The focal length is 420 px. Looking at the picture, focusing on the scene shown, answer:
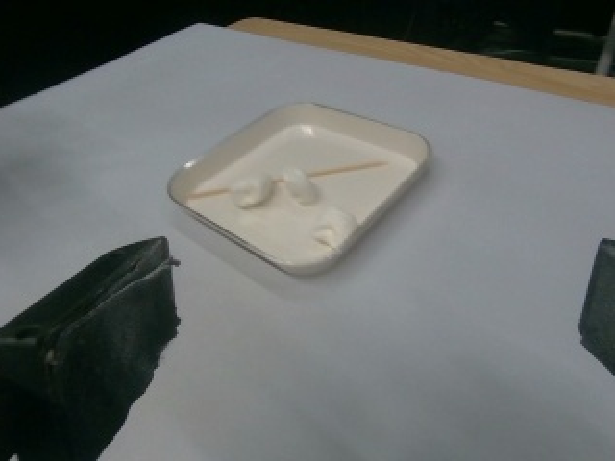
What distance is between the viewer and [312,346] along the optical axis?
0.21m

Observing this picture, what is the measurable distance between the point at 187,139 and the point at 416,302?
0.868ft

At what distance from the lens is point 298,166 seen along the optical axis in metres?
0.33

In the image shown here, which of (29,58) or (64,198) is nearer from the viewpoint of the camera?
(64,198)

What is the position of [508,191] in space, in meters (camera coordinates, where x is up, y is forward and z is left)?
(0.027, 0.272, -0.135)

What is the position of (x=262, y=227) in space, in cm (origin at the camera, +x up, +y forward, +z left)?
(0.2, 28.2, 3.0)

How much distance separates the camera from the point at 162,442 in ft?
0.63

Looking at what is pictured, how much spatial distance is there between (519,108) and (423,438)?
287 mm

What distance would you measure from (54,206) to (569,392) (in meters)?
0.37

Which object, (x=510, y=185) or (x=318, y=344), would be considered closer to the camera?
(x=318, y=344)

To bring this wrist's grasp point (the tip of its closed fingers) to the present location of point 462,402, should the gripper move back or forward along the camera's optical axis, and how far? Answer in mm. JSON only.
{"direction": "forward", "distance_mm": 69}

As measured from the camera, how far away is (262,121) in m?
0.35

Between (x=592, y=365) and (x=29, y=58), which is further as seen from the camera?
(x=29, y=58)

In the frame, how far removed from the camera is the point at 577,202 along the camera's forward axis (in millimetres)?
254

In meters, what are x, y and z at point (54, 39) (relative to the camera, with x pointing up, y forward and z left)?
(0.324, 0.730, 0.426)

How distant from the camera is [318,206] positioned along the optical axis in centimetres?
28.9

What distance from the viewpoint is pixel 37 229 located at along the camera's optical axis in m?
0.32

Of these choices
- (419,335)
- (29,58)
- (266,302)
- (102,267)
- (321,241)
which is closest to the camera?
(102,267)

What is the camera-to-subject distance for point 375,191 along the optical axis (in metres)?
0.29

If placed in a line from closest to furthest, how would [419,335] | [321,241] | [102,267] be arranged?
[102,267]
[419,335]
[321,241]

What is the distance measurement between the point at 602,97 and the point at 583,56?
61.26 inches

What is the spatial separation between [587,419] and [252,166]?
0.877 feet

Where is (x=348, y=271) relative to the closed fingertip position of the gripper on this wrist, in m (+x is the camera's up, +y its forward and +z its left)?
(-0.018, 0.133, -0.009)

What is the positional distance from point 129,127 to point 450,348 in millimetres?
365

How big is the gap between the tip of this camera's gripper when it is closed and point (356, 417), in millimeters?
106

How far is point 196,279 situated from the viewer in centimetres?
26.0

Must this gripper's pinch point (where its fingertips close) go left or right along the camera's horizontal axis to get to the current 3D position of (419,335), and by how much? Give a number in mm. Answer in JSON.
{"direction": "right", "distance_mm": 41}
